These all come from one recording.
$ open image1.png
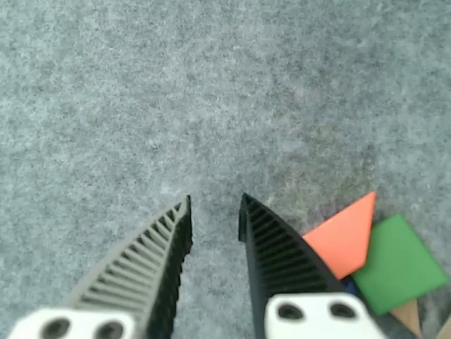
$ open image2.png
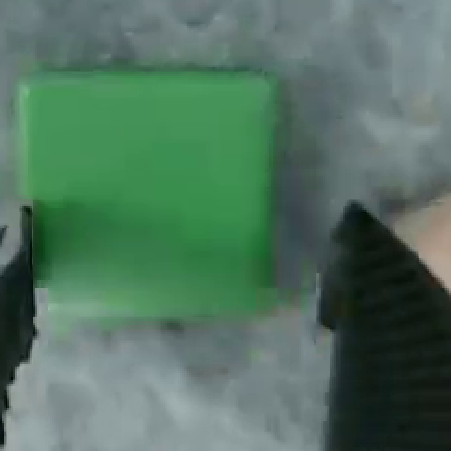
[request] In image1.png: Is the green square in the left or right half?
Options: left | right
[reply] right
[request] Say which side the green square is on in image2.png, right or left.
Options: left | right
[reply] left
